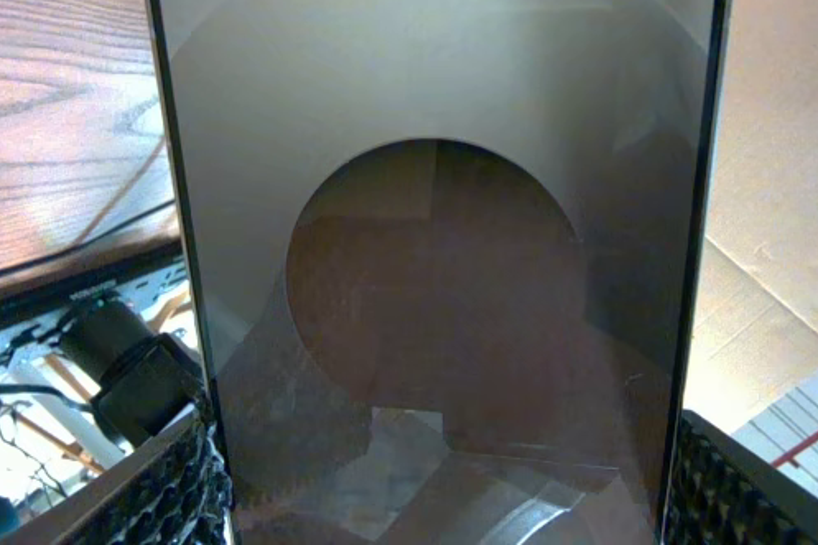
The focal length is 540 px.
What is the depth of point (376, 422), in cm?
9.3
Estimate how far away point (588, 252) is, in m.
0.083
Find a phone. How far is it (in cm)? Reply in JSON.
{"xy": [441, 107], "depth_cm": 7.8}
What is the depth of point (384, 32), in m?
0.075
